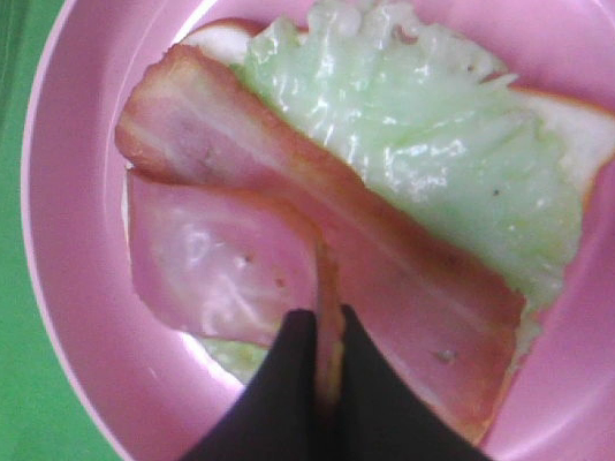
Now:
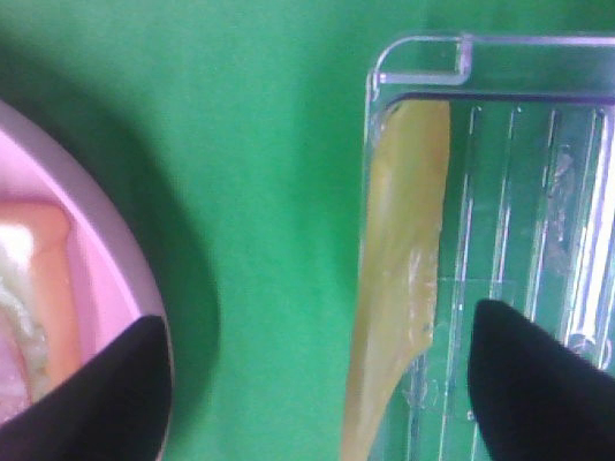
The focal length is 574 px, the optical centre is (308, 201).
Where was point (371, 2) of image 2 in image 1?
out of view
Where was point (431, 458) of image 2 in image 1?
out of view
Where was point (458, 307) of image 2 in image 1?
out of view
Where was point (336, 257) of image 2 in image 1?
out of view
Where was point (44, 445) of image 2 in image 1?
on the gripper
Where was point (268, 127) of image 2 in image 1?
out of view
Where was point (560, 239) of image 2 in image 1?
out of view
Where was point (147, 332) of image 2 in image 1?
on the gripper
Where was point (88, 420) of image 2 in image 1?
on the gripper
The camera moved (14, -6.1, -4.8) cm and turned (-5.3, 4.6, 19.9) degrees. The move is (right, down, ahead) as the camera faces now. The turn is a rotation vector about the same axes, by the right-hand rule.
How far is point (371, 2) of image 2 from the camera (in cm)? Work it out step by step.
In image 1: out of view, so can't triangulate
Estimated depth ≈ 17.0 cm
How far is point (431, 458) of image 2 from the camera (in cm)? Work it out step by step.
In image 1: out of view, so can't triangulate
Estimated depth ≈ 21.2 cm
